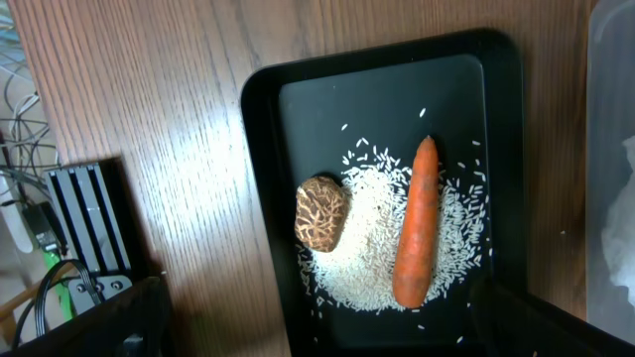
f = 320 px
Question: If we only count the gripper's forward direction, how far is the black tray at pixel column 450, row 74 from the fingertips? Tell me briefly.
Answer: 178 millimetres forward.

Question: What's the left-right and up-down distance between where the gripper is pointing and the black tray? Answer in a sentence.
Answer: Shift 98 millimetres right and 37 millimetres up.

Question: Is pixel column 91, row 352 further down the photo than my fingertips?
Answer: Yes.

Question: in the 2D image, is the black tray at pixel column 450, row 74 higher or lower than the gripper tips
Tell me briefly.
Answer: The black tray at pixel column 450, row 74 is higher in the 2D image.

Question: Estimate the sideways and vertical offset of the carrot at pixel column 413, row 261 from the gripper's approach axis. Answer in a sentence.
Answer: Move the gripper 73 millimetres right and 96 millimetres down.

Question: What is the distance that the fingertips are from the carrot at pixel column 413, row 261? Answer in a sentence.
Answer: It measures 176 millimetres.

